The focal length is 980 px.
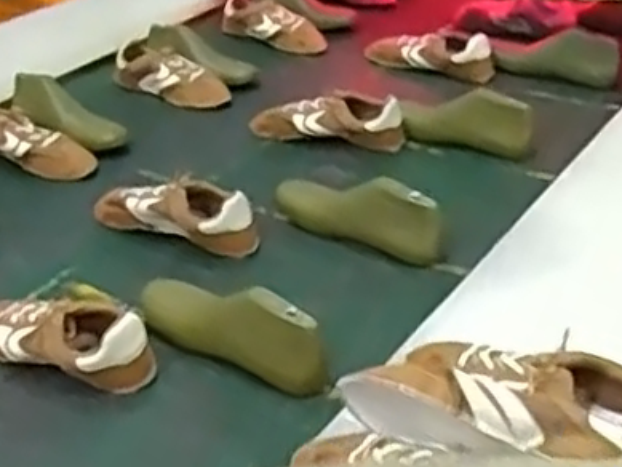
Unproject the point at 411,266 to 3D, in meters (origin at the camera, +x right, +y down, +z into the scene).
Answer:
(0.117, 0.037, 1.147)

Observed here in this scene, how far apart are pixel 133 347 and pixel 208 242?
257 millimetres

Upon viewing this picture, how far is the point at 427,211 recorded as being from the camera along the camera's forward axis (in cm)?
112.9

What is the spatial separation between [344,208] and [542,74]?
60.3 cm

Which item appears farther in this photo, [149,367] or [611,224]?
[611,224]

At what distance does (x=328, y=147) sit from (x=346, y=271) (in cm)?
33.2

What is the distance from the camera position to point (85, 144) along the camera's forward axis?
1385 mm

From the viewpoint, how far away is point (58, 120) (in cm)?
141.1

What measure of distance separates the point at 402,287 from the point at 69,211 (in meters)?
0.464

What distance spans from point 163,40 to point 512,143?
2.054 feet

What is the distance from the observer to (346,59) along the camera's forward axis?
1.749 meters

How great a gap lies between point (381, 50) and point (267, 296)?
0.833 metres

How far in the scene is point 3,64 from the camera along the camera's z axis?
170.3 cm

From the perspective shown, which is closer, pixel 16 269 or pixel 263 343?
pixel 263 343

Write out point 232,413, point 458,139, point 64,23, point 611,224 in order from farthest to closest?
point 64,23, point 458,139, point 611,224, point 232,413

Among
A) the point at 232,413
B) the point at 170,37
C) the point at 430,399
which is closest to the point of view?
the point at 430,399

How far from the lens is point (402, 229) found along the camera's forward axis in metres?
1.152

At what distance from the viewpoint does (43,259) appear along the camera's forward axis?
3.946 ft

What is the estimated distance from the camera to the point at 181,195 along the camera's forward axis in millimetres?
1176

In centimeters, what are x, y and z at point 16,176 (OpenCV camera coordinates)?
(-41.5, -8.0, 135.8)

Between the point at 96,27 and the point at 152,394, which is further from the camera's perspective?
the point at 96,27

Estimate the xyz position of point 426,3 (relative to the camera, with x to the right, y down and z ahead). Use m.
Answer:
(0.225, -0.448, 1.888)

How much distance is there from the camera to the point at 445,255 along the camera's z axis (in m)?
1.164
